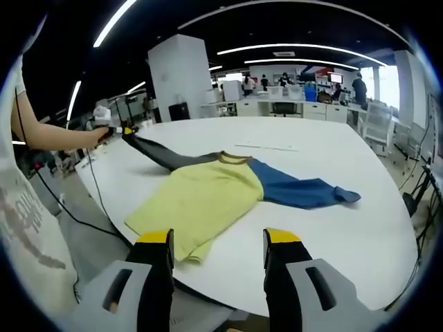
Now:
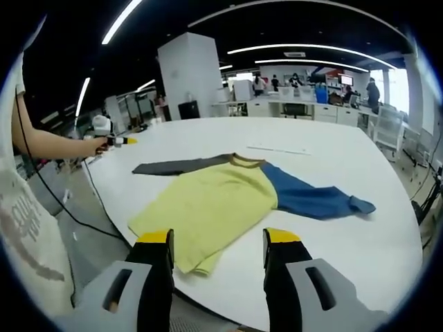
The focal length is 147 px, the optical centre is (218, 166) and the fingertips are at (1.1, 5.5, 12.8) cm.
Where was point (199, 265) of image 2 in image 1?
[192, 253]
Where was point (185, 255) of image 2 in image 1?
[179, 244]
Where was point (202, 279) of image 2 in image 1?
[195, 267]
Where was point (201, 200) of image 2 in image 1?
[193, 195]
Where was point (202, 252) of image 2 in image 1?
[195, 241]
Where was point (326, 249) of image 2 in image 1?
[313, 236]
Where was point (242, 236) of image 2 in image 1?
[232, 226]
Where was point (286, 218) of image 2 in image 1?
[273, 209]
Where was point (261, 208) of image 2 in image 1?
[249, 200]
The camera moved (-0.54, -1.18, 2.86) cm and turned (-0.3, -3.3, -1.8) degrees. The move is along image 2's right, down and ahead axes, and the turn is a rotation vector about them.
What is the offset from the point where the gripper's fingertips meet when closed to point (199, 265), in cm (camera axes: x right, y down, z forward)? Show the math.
Match in image 1: (192, 253)
Lens distortion: too large to triangulate
Depth ≈ 21.3 cm
Right of the camera ≈ -3.3 cm
Down from the camera ≈ 17.3 cm
Offset = (right, down, depth) - fingertips = (-3.3, 17.3, 21.3) - (1.1, 5.5, 12.8) = (-4.4, 11.8, 8.5) cm
Between the fingers? no
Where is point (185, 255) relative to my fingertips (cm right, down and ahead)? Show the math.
Match in image 1: (179, 244)
Lens distortion: too large to triangulate
Depth ≈ 24.3 cm
Right of the camera ≈ -6.3 cm
Down from the camera ≈ 17.4 cm
Offset = (right, down, depth) - fingertips = (-6.3, 17.4, 24.3) - (1.1, 5.5, 12.8) = (-7.4, 11.9, 11.5) cm
Between the fingers? no
